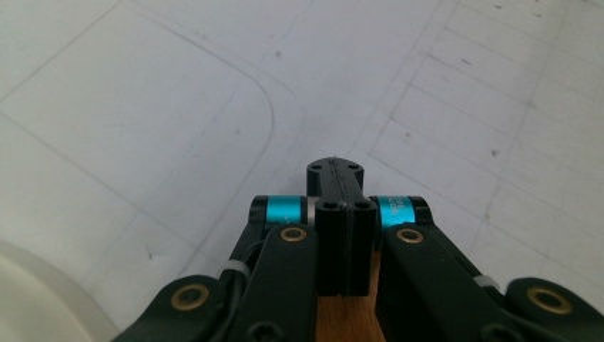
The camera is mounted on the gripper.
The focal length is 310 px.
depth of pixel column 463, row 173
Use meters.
I'd say 0.119 m.
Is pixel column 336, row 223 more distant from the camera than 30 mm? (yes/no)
yes
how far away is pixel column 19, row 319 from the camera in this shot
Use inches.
Estimated at 3.3 in.
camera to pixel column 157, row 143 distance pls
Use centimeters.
I'd estimate 11.7 cm.
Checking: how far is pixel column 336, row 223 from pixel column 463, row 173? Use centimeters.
I'd say 7.3 cm.
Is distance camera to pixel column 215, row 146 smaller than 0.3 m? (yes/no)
yes
